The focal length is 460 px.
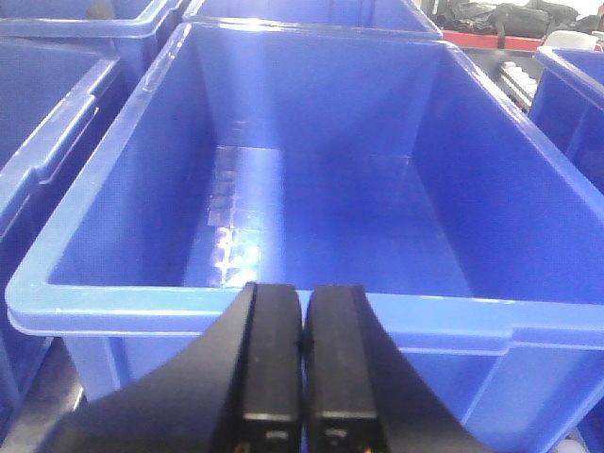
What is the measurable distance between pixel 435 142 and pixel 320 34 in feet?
0.64

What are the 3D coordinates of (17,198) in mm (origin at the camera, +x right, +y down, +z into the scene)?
(-168, -5, 291)

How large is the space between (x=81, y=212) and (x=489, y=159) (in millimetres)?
361

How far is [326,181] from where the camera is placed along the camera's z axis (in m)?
0.61

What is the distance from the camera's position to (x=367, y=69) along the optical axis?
1.976 feet

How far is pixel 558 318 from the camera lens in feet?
0.76

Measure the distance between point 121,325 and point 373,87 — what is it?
1.600 feet

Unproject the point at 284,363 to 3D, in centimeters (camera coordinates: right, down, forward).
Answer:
(-0.1, 3.0, 8.9)

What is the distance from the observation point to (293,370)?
3.45 inches

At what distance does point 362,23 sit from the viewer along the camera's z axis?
95.7 centimetres

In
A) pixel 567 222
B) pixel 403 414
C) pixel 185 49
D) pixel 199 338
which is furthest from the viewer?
pixel 185 49

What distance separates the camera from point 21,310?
0.21 m

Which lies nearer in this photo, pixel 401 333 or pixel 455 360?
pixel 401 333

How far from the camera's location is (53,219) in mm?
262

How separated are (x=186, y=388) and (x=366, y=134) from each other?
609 millimetres

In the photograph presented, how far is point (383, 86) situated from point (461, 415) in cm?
43.7

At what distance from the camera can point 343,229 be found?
0.53 metres

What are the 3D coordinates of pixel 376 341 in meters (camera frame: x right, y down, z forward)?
(0.017, 0.027, 0.093)

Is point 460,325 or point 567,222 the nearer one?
point 460,325

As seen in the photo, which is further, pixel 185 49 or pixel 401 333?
pixel 185 49

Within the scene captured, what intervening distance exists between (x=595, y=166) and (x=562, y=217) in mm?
185

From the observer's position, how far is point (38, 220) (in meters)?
0.32

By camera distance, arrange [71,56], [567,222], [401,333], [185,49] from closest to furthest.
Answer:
1. [401,333]
2. [567,222]
3. [71,56]
4. [185,49]
